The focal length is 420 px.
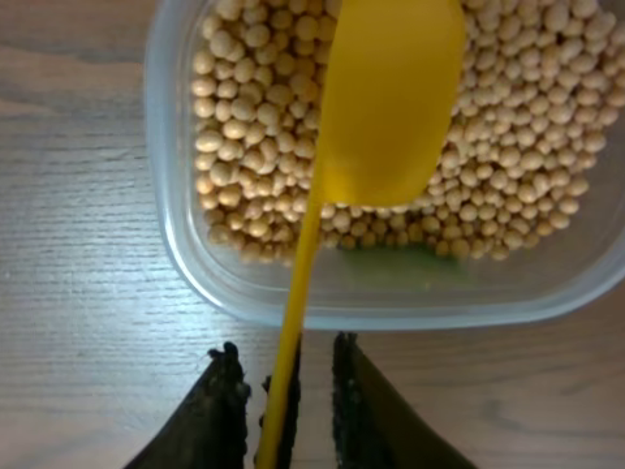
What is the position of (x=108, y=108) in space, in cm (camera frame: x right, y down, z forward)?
(-8.4, -5.2, 16.7)

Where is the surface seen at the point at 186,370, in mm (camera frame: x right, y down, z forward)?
(-72, 78, 235)

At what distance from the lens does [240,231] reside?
0.142m

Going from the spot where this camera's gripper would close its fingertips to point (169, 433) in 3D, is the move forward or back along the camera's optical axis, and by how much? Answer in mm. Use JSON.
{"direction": "back", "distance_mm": 30}

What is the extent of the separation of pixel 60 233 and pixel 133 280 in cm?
4.0

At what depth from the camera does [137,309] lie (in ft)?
0.694

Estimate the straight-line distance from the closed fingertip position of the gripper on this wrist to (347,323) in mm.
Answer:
53

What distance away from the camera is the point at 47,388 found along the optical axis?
8.87 inches

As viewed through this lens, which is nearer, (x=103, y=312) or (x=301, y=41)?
(x=301, y=41)

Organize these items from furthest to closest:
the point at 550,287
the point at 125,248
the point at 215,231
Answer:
the point at 125,248, the point at 550,287, the point at 215,231

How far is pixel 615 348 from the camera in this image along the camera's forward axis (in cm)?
28.2

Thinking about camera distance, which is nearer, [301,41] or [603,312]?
[301,41]

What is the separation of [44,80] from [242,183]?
3.89 inches

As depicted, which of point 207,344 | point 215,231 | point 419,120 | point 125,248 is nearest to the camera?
point 419,120

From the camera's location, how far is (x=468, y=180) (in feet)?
0.535

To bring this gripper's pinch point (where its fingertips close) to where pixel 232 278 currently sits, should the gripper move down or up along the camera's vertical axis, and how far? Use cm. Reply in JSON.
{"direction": "up", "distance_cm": 2.0}

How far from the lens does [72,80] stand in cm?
15.9

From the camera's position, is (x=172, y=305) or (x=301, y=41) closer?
(x=301, y=41)

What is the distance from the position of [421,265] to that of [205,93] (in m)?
0.100

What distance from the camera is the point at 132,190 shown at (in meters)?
0.184

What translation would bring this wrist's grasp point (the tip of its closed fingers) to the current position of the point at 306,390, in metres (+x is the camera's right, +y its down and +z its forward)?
(0.005, 0.060, 0.162)

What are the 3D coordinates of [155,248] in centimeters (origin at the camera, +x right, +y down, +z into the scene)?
(-7.6, 0.7, 19.8)

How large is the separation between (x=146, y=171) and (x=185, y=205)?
73mm

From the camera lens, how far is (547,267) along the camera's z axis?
0.161 meters

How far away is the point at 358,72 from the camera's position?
0.098 meters

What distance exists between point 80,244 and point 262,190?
0.360 feet

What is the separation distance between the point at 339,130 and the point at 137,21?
0.106 metres
